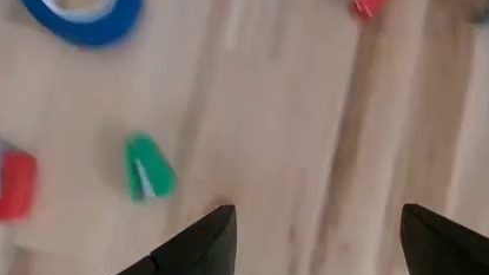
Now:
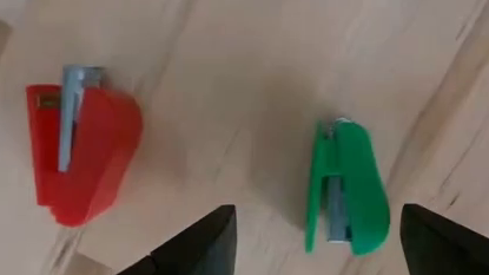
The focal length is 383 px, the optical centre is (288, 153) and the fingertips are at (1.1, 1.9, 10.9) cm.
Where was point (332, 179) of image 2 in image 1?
[137, 161]
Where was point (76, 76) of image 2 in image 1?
out of view
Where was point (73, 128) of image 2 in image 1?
[0, 173]
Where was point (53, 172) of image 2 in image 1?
out of view
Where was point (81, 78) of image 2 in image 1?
out of view
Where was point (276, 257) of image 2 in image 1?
[115, 211]
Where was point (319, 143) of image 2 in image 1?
[127, 147]
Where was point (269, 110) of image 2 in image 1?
[102, 140]
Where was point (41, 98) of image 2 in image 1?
out of view
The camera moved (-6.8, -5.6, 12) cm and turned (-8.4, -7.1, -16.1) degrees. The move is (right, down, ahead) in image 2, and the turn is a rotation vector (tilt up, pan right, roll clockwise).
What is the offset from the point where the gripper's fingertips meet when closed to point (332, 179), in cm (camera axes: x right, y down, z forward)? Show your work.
Same point in image 1: (137, 161)
Lens distortion: small
Without the rotation = (137, 161) rotated by (8.4, 7.1, 16.1) degrees = (199, 71)
Shift in x = 199 - 332 = -133 px
Pixels from centre = 199 - 288 = -89 px
Depth = (focal length × move right - pixels from centre × move ahead) / shift = (383 × (-6.8) - (-89) × 12) / (-133) = (-2604.4 - (-1068)) / (-133) = -1536.4 / (-133) = 11.6 cm
Right of the camera = (x - centre x) × depth / focal length = (332 - 288) × 11.6 / 383 = 1.3 cm
Down from the camera = (y - centre y) × depth / focal length = (179 - 153) × 11.6 / 383 = 0.8 cm
From the fingertips = (right, down, depth) - fingertips = (1.3, 0.8, 11.6) - (1.1, 1.9, 10.9) = (0.2, -1.1, 0.7) cm
Between the fingers? maybe
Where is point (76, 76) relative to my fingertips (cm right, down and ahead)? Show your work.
Same point in image 1: out of view, so can't triangulate
Depth by eye ≈ 10.8 cm
Right of the camera = (x - centre x) × depth / focal length = (76 - 288) × 10.8 / 383 = -6.0 cm
Down from the camera = (y - centre y) × depth / focal length = (76 - 153) × 10.8 / 383 = -2.2 cm
From the fingertips = (right, down, depth) - fingertips = (-6.0, -2.2, 10.8) - (1.1, 1.9, 10.9) = (-7.1, -4.1, -0.1) cm
Between the fingers? no
